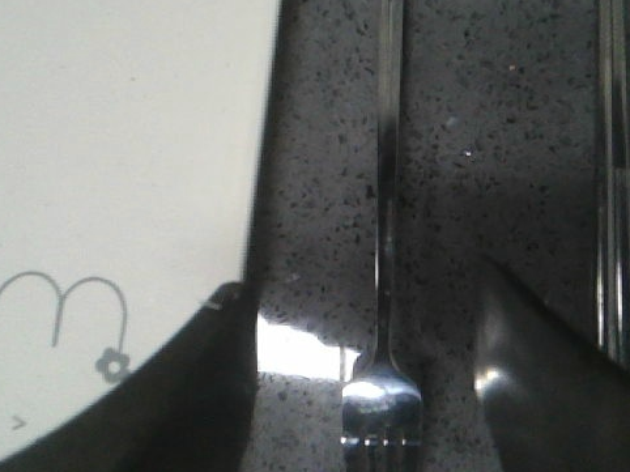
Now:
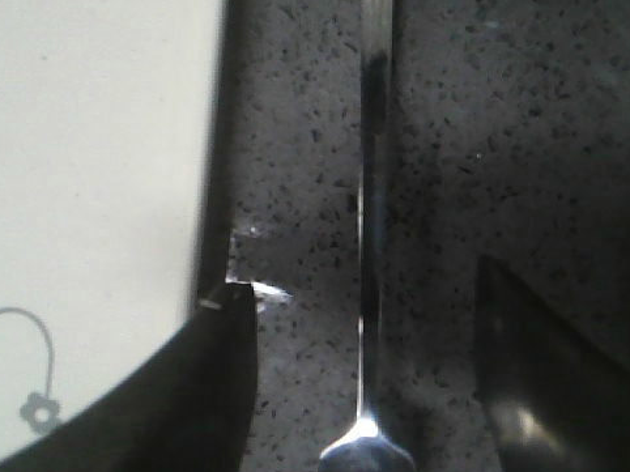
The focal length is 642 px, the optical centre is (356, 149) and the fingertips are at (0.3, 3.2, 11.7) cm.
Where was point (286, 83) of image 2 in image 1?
[319, 98]
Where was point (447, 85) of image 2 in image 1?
[443, 100]
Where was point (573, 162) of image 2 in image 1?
[541, 159]
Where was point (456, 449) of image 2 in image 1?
[454, 393]
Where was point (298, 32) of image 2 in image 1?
[329, 59]
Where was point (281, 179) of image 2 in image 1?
[314, 173]
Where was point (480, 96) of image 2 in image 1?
[469, 107]
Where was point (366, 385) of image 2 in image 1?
[380, 337]
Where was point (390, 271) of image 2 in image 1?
[400, 246]
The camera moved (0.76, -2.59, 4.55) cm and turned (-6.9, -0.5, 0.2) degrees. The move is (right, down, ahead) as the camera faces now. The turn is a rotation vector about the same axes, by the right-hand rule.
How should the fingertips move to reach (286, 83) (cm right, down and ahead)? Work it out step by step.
In image 1: (319, 98)
Lens distortion: small
With the camera's turn undone = (319, 98) rotated by (6.9, 0.5, -0.2) degrees = (324, 19)
Shift in y = 19 - 83 = -64 px
Pixels from centre = 19 - 149 = -130 px
Depth = (focal length * move down - pixels from centre * move ahead) / shift = (642 * (-2.59) - (-130) * 4.55) / (-64) = (-1662.78 - (-591.5)) / (-64) = -1071.28 / (-64) = 16.7 cm
Right of the camera = (x - centre x) * depth / focal length = (286 - 356) * 16.7 / 642 = -1.8 cm
Down from the camera = (y - centre y) * depth / focal length = (83 - 149) * 16.7 / 642 = -1.7 cm
From the fingertips = (right, down, depth) - fingertips = (-1.8, -1.7, 16.7) - (0.3, 3.2, 11.7) = (-2.1, -4.9, 5.0) cm
Is that point where the fingertips would close? no
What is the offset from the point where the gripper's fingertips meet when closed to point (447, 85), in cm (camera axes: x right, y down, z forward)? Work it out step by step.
In image 1: (443, 100)
Lens distortion: small
With the camera's turn undone = (443, 100) rotated by (6.9, 0.5, -0.2) degrees = (450, 21)
Shift in y = 21 - 85 = -64 px
Pixels from centre = 21 - 149 = -128 px
Depth = (focal length * move down - pixels from centre * move ahead) / shift = (642 * (-2.59) - (-128) * 4.55) / (-64) = (-1662.78 - (-582.4)) / (-64) = -1080.38 / (-64) = 16.9 cm
Right of the camera = (x - centre x) * depth / focal length = (447 - 356) * 16.9 / 642 = 2.4 cm
Down from the camera = (y - centre y) * depth / focal length = (85 - 149) * 16.9 / 642 = -1.7 cm
From the fingertips = (right, down, depth) - fingertips = (2.4, -1.7, 16.9) - (0.3, 3.2, 11.7) = (2.1, -4.9, 5.2) cm
Is that point where the fingertips would close? no
